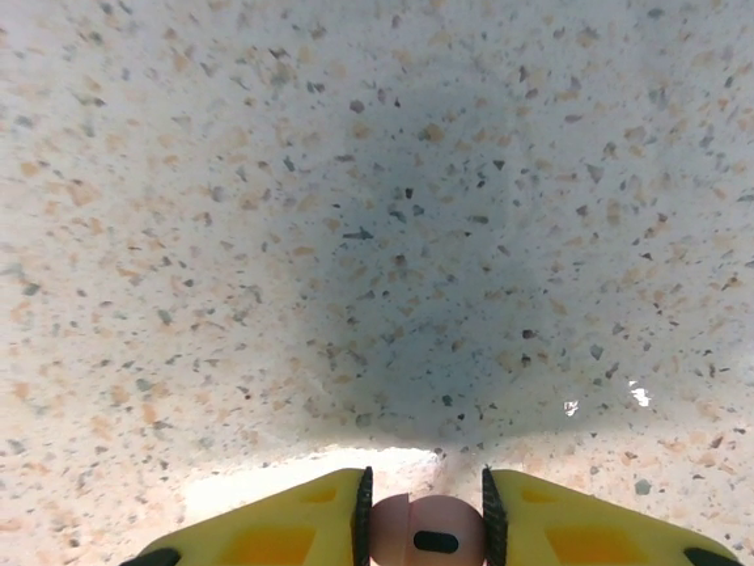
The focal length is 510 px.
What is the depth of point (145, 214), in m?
0.10
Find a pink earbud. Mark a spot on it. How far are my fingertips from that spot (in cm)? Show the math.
Where the fingertips would meet: pixel (428, 495), depth ≈ 9.3 cm
Pink earbud: pixel (428, 539), depth ≈ 8.3 cm
Ahead = object depth - fingertip depth = 8.3 - 9.3 = -1.0 cm
Right of the fingertips ≈ 0.0 cm
Down from the fingertips ≈ 0.4 cm
Straight-line distance = √(ahead² + right² + down²) = √((-1.0)² + 0.0² + 0.4²) = 1.1 cm
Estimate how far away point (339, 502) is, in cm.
7.6
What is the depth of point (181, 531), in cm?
6.8
